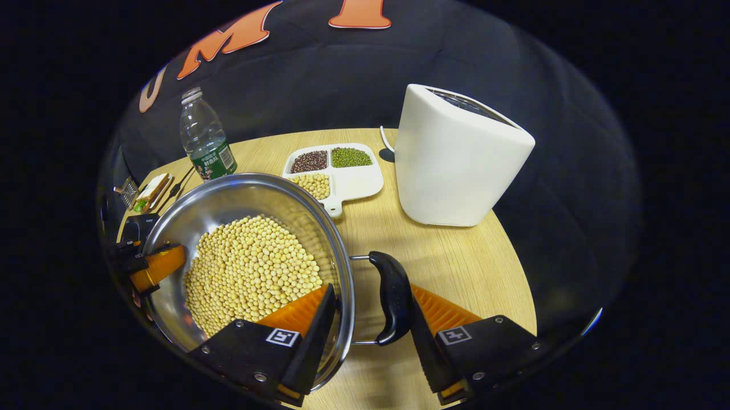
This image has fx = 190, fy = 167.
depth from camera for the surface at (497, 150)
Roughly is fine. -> about 5 in
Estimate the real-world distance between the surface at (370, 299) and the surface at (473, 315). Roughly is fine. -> about 4 in
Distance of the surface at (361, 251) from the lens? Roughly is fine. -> about 8 in
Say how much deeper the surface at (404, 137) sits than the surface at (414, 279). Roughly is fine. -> about 3 in
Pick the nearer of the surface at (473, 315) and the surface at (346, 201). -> the surface at (473, 315)
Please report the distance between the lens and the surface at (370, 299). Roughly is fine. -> about 6 in
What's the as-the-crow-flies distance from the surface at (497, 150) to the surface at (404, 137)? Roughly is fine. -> about 6 in
